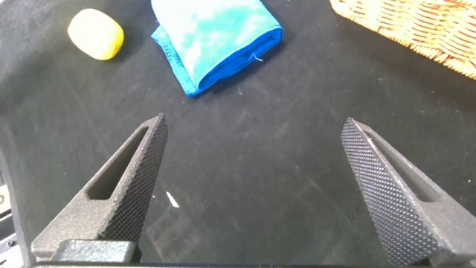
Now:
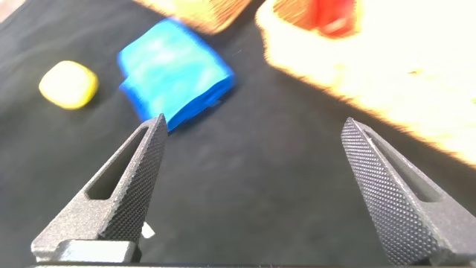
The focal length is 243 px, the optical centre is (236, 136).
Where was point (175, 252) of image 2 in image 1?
[203, 229]
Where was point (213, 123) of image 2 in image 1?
[255, 85]
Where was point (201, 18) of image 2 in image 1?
out of view
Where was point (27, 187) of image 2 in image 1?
[57, 141]
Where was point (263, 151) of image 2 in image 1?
[316, 122]
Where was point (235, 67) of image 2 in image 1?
[286, 17]
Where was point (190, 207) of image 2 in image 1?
[221, 180]
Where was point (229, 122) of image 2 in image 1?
[275, 84]
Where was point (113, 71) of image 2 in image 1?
[144, 21]
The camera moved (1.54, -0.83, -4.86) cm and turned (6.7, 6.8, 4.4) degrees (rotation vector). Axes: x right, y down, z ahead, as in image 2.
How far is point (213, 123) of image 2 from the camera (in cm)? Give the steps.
Same point in image 1: (255, 85)
Lens distortion: small
Corrected for the turn = (255, 85) rotated by (-6.7, -6.8, -4.4) degrees = (223, 114)
Parallax in x = 223 - 213 = 10 px
Pixels from centre = 223 - 236 = -13 px
Depth = (focal length · move right - pixels from centre · move ahead) / parallax = (243 · 1.54 - (-13) · (-4.86)) / 10 = (374.22 - 63.18) / 10 = 311.04 / 10 = 31.1 cm
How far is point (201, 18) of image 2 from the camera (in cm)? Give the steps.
Same point in image 1: out of view, so can't triangulate
Estimated depth ≈ 36.8 cm
